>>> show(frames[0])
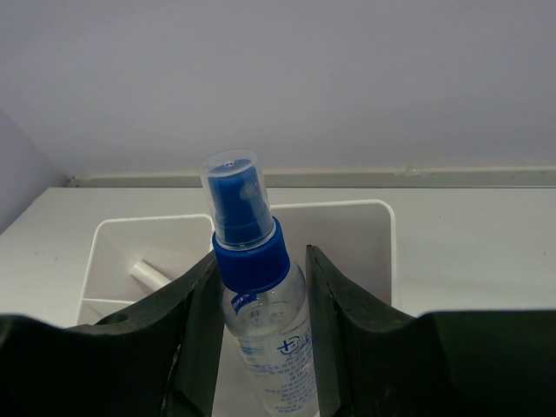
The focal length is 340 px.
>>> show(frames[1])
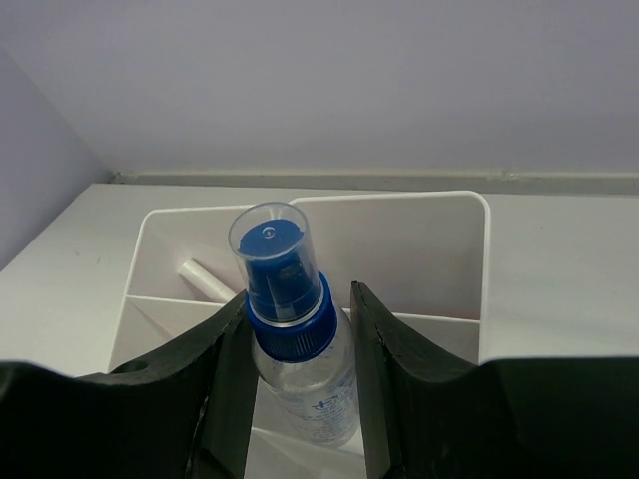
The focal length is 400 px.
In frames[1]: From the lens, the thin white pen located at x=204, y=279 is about 25.5 centimeters away.
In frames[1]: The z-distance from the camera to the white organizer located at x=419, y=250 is 18.9 centimeters.
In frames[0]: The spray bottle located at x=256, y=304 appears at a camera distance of 11.1 centimeters.
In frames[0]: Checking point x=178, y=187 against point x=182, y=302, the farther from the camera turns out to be point x=178, y=187.
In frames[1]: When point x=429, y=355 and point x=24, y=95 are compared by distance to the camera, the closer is point x=429, y=355.
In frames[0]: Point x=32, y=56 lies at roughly 43.6 centimeters from the camera.
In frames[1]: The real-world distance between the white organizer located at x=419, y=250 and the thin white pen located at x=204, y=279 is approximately 14.1 centimeters.
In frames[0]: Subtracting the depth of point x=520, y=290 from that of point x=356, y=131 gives 11.8 centimeters.
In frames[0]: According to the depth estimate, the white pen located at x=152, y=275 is 25.1 centimeters from the camera.
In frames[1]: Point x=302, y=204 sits 19.2 centimeters from the camera.
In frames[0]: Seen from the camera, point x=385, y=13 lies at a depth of 26.9 centimeters.
